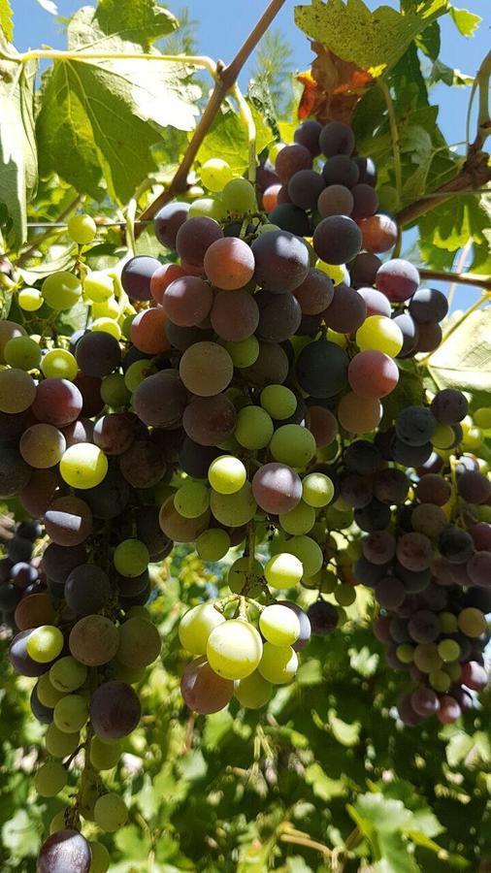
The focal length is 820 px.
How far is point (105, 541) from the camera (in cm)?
27.6
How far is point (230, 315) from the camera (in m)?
0.234
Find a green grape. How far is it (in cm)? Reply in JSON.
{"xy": [234, 649], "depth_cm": 20.5}
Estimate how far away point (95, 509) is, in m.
0.268
